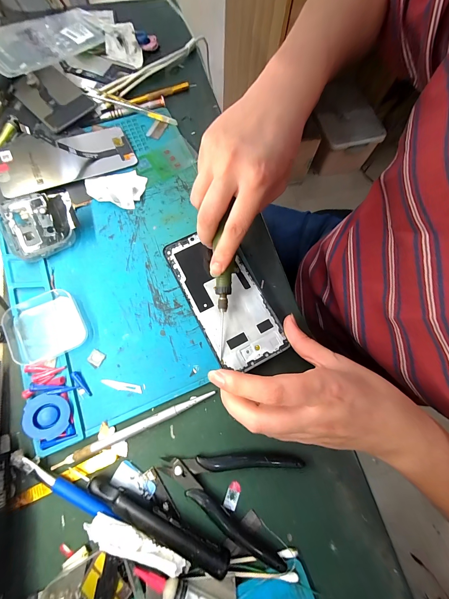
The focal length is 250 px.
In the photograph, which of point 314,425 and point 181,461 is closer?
point 314,425

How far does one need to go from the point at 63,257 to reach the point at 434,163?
1.242 feet

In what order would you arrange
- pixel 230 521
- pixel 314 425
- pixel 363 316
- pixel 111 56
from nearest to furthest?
1. pixel 314 425
2. pixel 230 521
3. pixel 363 316
4. pixel 111 56

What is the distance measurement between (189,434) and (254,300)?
14.3cm

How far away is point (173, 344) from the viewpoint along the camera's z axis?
0.252 m

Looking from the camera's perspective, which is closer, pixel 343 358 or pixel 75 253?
pixel 343 358

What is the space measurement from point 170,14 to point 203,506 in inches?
29.08

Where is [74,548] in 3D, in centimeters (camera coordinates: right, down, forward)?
(-11.9, 19.7, 19.6)

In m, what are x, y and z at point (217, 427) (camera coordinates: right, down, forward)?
(-0.006, 0.118, 0.229)

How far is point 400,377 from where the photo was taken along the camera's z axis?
0.871 ft

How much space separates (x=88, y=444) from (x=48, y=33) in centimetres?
55.7

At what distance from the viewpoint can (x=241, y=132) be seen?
199 millimetres

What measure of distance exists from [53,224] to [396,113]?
5.223ft

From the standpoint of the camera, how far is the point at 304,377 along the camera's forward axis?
18.5 centimetres

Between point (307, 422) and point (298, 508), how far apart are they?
9.4 centimetres

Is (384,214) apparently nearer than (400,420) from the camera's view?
No

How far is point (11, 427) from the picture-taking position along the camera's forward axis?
224 millimetres

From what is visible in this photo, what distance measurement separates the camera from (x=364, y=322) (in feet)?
0.992

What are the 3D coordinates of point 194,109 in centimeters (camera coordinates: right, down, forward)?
(-4.3, -27.7, 36.1)

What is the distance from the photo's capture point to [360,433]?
0.623 ft

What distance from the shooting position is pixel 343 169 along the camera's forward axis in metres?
1.240

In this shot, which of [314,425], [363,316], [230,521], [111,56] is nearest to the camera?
[314,425]

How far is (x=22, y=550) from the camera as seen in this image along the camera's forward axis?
0.193 metres
